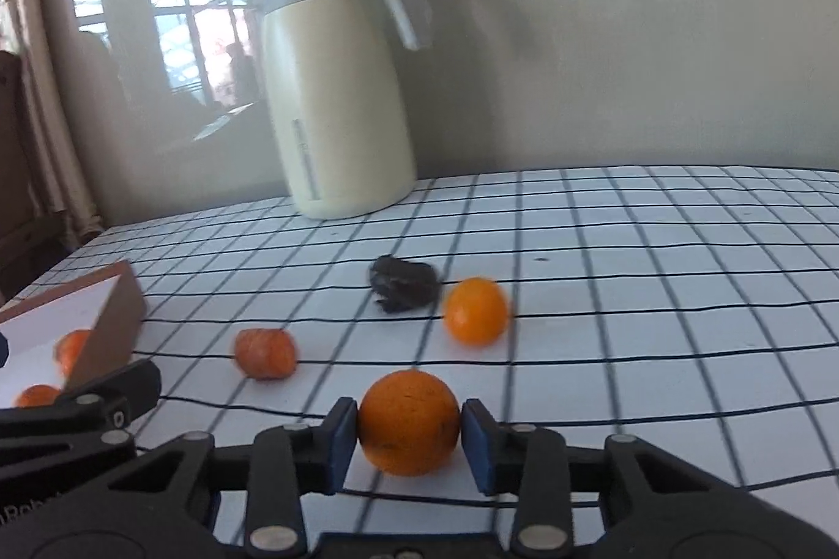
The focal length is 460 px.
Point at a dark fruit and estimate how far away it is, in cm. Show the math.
Pixel: (403, 283)
Endpoints: (371, 287), (437, 276)
Size in pixels = sqrt((437 - 371)**2 + (287 - 276)**2) = 67 px
Actual size ~ 3.9 cm
Distance = focal length * actual size / size in pixels = 460 * 3.9 / 67 = 26.8 cm
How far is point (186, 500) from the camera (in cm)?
6.4
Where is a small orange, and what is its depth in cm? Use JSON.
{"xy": [475, 310], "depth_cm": 21.8}
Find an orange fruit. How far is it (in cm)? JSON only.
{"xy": [409, 422], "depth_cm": 12.9}
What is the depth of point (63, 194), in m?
0.633
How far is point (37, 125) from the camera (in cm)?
56.1
